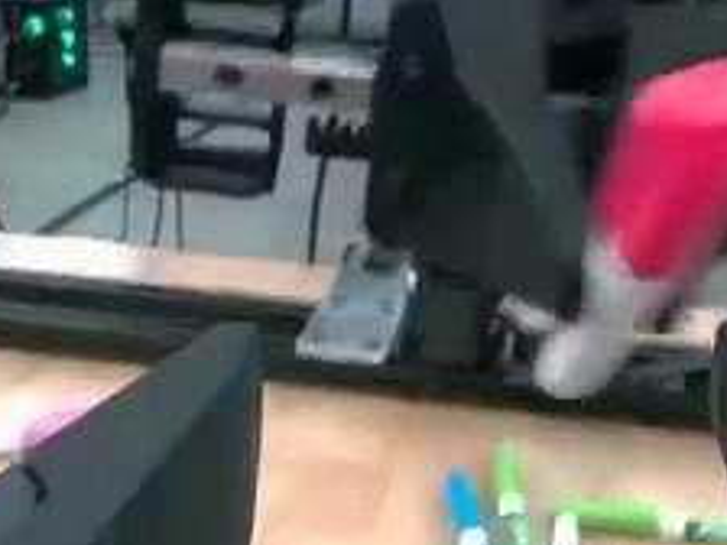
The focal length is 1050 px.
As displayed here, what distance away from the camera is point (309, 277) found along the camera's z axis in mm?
698

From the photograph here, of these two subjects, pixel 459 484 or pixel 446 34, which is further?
pixel 459 484

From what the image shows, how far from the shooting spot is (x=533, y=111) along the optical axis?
19.3 cm

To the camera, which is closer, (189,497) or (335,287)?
(189,497)

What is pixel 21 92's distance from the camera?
466.9 centimetres

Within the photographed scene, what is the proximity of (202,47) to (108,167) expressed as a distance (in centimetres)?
368.7

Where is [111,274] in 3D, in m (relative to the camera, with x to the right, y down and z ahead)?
(-0.162, 0.000, 0.687)

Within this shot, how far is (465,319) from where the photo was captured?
56.6 cm

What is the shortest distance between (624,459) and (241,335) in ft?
1.46

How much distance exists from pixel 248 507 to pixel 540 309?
3.09 inches

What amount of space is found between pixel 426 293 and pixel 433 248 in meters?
0.36

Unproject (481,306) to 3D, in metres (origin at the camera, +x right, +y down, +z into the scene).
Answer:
(0.064, 0.017, 0.564)

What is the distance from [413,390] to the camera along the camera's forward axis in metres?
0.58

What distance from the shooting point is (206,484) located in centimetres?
8.7

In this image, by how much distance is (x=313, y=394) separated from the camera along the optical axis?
573mm

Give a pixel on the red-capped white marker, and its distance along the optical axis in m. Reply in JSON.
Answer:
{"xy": [673, 205], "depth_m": 0.134}

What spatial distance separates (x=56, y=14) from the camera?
4.65 metres

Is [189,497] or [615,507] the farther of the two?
[615,507]
